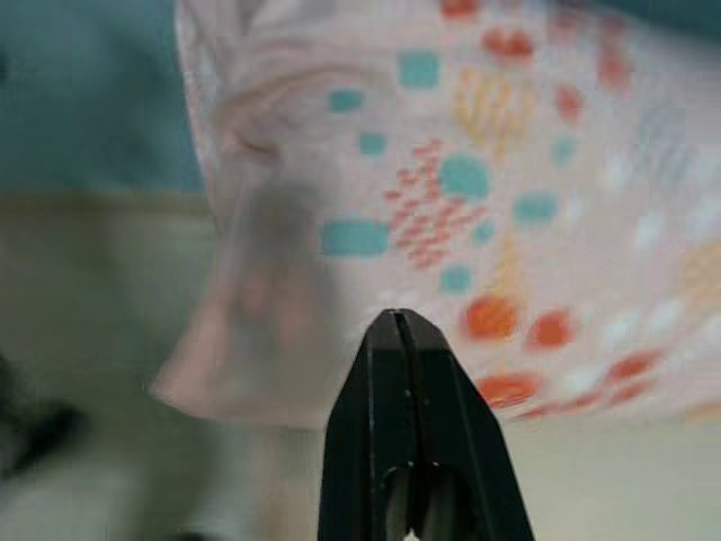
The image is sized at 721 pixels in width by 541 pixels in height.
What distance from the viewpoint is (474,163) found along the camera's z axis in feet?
0.921

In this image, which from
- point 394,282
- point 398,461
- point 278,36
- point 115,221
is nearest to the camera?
point 398,461

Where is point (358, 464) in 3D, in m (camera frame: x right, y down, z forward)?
(0.000, 0.030, 0.067)

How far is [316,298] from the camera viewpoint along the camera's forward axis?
27.6cm

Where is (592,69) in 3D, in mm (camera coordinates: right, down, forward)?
(167, -140, 328)

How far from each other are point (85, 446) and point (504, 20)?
91.4 cm

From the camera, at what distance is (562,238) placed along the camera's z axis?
287 mm

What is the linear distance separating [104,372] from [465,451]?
899mm

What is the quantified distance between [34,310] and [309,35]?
2.471 feet

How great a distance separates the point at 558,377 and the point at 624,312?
0.062 meters

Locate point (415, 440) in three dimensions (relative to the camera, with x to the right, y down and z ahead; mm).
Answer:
(8, 27, 70)

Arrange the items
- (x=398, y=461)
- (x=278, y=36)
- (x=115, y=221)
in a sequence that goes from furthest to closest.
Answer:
1. (x=115, y=221)
2. (x=278, y=36)
3. (x=398, y=461)

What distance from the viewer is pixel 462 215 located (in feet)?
0.897

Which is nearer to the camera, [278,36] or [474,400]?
[474,400]

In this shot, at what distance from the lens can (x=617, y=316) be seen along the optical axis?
0.996 ft

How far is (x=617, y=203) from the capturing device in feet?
0.990

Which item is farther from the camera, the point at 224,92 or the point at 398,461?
the point at 224,92

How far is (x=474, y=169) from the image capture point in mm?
280

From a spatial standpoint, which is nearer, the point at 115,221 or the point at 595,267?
the point at 595,267

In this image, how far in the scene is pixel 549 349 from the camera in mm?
298

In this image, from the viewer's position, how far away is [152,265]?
84.9cm

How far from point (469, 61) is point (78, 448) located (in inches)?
35.12

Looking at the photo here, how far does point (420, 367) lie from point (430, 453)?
17 millimetres
